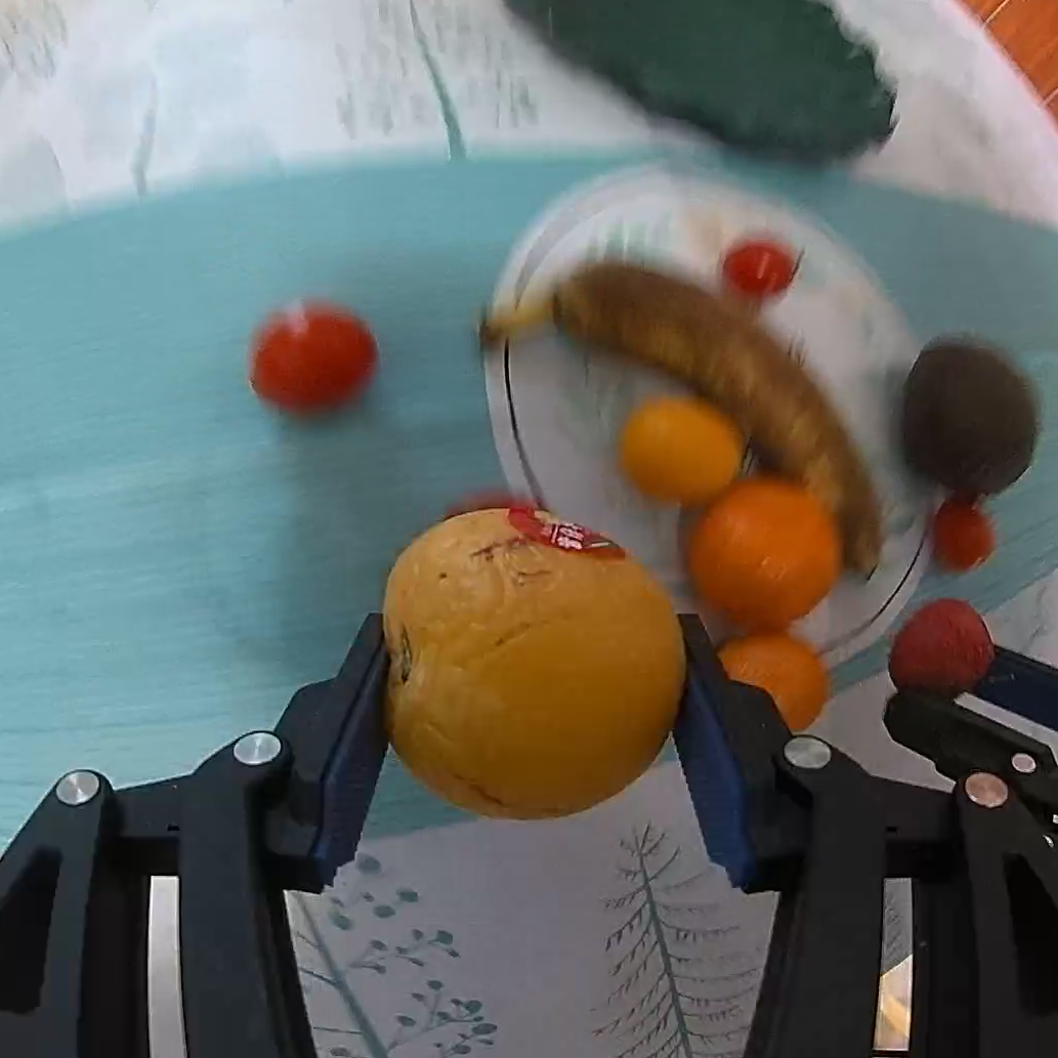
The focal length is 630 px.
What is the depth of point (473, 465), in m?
0.194
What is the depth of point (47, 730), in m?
0.142
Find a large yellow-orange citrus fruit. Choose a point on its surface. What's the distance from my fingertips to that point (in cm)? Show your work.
Where the fingertips would meet: at (521, 636), depth ≈ 13.1 cm
Large yellow-orange citrus fruit: at (533, 680), depth ≈ 9.0 cm
Forward = object depth - fingertip depth = 9.0 - 13.1 = -4.1 cm
Right of the fingertips ≈ 0.2 cm
Down from the fingertips ≈ -0.4 cm
Distance = √(forward² + right² + down²) = √((-4.1)² + 0.2² + (-0.4)²) = 4.1 cm
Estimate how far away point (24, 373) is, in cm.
16.7
